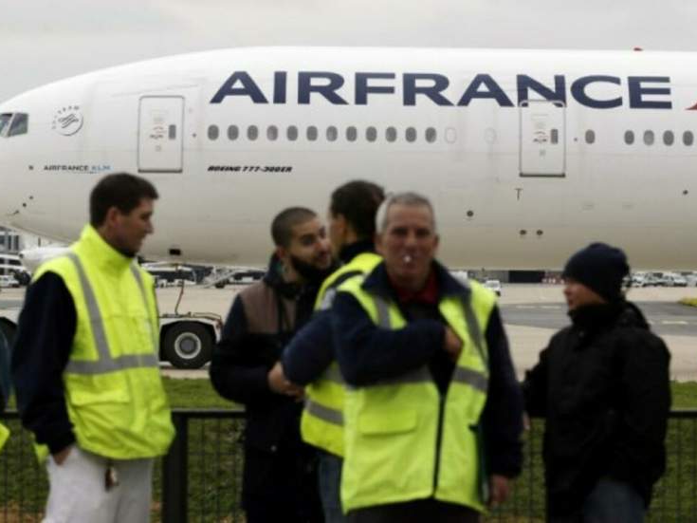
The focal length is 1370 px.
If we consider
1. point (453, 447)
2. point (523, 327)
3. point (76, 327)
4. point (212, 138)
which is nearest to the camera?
point (453, 447)

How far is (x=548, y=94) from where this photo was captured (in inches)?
762

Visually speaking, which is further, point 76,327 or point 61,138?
point 61,138

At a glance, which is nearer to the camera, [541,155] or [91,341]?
[91,341]

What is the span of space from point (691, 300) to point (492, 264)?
31.0 metres

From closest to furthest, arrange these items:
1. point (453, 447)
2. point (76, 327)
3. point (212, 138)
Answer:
point (453, 447), point (76, 327), point (212, 138)

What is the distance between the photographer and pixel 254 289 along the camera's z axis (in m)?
6.40

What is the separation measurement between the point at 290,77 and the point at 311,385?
1374cm

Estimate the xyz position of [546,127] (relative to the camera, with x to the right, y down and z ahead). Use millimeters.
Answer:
(2782, -1878, 19205)

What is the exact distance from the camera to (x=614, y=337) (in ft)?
19.2

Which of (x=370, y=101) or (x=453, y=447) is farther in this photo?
(x=370, y=101)

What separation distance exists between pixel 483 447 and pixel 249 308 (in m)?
1.53

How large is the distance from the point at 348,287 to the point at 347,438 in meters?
0.60

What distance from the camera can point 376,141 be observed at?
750 inches

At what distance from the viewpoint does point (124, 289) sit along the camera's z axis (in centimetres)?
631

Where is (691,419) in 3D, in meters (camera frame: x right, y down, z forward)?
(1.93, 0.89, 7.67)

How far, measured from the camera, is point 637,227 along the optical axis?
19.7 m

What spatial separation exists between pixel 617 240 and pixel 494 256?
181 centimetres

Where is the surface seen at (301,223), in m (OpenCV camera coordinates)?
(-0.22, -0.17, 6.31)

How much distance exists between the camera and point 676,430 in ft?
26.4

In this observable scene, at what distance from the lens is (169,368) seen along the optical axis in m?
19.1

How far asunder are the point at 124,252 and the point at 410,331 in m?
1.82

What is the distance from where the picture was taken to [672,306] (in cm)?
4693
